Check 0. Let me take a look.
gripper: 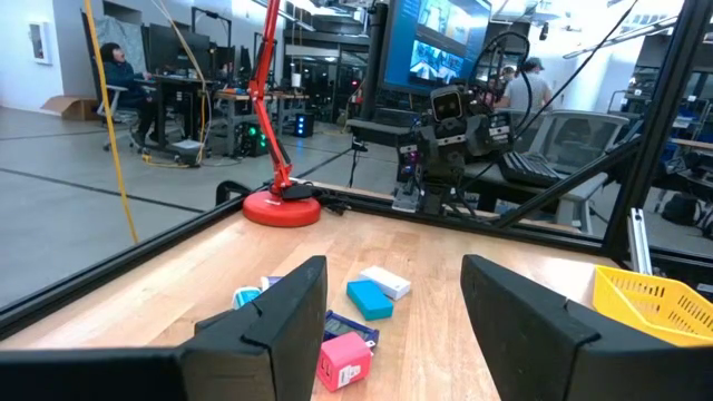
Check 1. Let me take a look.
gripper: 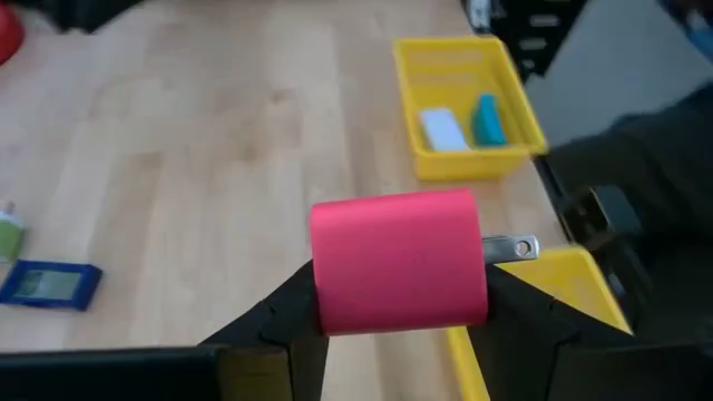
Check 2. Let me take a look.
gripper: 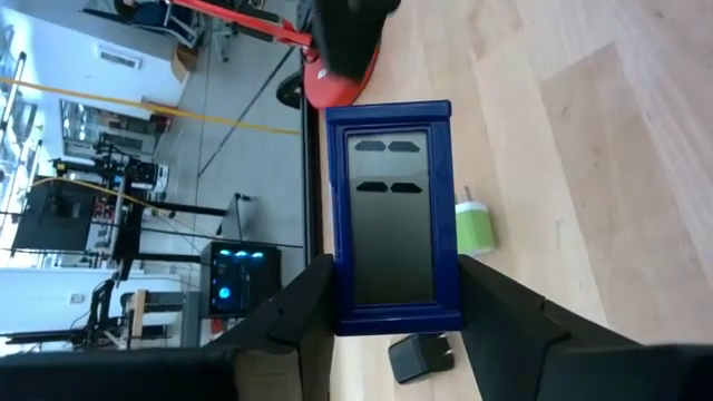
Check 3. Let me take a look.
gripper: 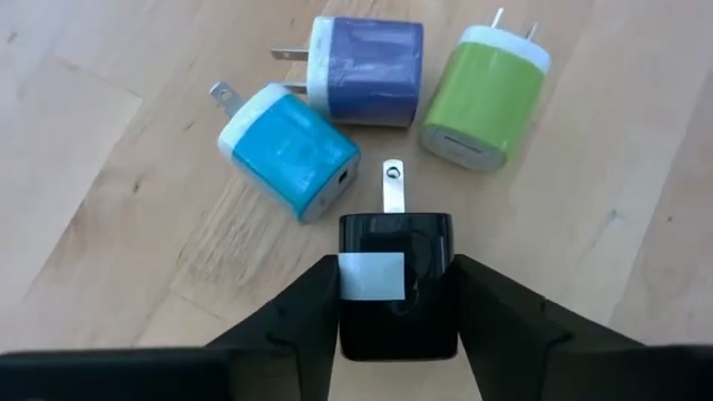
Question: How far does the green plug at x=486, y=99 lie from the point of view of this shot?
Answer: About 10 cm

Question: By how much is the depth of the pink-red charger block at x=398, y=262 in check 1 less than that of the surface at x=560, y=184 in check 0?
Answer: 61 cm

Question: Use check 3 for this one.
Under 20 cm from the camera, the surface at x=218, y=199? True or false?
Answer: True

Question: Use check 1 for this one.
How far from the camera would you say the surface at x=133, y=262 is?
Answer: About 30 cm

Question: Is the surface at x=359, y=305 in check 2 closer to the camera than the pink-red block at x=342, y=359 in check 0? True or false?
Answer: True

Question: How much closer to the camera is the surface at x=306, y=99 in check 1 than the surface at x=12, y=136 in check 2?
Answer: 324 cm

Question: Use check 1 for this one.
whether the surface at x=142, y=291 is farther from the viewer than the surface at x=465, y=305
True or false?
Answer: True

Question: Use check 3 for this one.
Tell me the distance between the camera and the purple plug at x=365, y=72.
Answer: About 10 cm

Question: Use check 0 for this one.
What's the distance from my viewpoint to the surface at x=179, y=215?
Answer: About 258 cm

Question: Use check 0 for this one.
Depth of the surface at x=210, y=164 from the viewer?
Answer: About 398 cm

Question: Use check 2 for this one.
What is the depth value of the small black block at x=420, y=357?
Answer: About 27 cm

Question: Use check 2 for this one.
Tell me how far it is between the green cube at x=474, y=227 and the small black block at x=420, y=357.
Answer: About 10 cm

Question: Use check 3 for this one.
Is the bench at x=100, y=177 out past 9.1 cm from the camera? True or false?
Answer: True

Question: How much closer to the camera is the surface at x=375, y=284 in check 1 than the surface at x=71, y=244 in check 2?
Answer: 282 cm

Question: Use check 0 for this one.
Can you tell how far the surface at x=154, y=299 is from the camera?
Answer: About 40 cm

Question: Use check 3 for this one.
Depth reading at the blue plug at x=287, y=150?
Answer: About 10 cm

